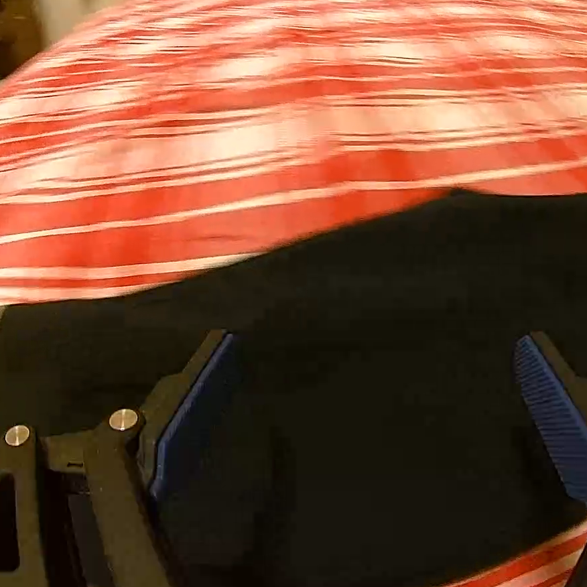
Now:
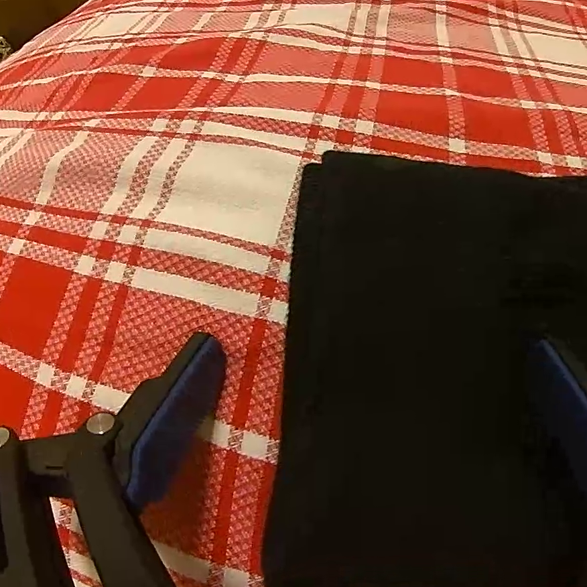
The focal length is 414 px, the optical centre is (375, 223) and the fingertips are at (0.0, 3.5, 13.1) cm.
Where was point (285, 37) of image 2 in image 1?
[28, 196]
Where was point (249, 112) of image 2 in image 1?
out of view
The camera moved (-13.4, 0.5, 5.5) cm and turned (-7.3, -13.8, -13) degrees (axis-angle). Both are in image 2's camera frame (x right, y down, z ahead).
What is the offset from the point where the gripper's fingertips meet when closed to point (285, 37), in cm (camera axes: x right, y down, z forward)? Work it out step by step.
Match in image 1: (28, 196)
Lens distortion: too large to triangulate
Depth ~ 22.1 cm
Right of the camera ~ -5.3 cm
Down from the camera ~ -10.9 cm
Offset = (right, down, depth) - fingertips = (-5.3, -10.9, 22.1) - (0.0, 3.5, 13.1) = (-5.3, -14.4, 9.0) cm
Between the fingers? no
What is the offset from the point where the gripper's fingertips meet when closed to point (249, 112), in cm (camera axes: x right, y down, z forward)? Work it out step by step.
Match in image 1: out of view, so can't triangulate
Depth ~ 16.7 cm
Right of the camera ~ -5.4 cm
Down from the camera ~ -4.8 cm
Offset = (right, down, depth) - fingertips = (-5.4, -4.8, 16.7) - (0.0, 3.5, 13.1) = (-5.4, -8.3, 3.6) cm
Between the fingers? no
